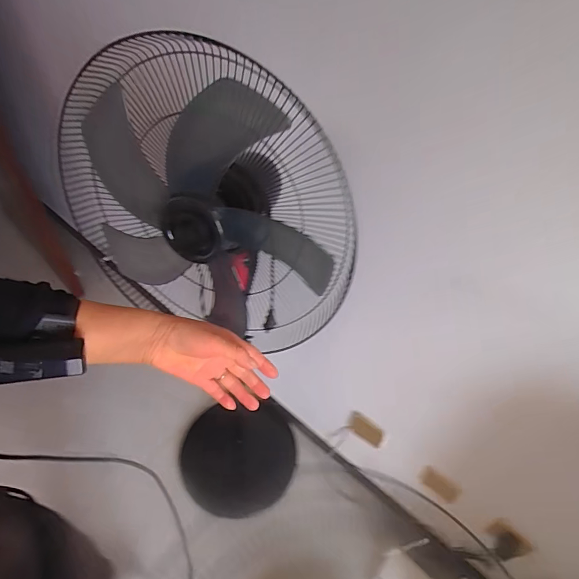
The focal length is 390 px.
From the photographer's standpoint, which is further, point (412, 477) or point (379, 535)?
point (379, 535)

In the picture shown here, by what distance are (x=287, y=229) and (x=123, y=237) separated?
0.304 metres

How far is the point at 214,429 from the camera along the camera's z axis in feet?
4.359

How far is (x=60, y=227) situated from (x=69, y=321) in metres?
1.951

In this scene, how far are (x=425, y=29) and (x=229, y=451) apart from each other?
128.2 cm

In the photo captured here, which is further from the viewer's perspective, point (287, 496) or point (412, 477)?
point (287, 496)

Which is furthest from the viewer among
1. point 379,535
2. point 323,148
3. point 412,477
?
point 379,535

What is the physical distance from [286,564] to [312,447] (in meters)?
0.336

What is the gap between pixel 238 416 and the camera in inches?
52.44

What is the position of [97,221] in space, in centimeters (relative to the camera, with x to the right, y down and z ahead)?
(-31.0, -11.1, 62.4)

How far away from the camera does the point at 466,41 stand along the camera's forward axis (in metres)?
0.303

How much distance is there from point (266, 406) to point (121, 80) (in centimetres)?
106.9

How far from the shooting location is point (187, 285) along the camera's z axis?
835 millimetres

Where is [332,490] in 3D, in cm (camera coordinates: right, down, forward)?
(13.7, 64.3, 123.3)

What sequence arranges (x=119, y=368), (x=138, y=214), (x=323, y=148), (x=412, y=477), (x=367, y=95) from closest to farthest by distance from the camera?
(x=367, y=95), (x=323, y=148), (x=138, y=214), (x=412, y=477), (x=119, y=368)

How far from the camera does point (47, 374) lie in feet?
1.096

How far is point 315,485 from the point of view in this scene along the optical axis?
1250 millimetres

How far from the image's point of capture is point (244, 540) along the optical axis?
114.7 centimetres

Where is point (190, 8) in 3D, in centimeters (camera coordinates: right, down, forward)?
(-9.2, -26.1, 35.8)

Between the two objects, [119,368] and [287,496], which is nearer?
[287,496]

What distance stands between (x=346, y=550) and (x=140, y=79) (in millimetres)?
1245

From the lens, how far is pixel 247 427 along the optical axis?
1.314 m

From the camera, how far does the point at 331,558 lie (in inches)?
43.91
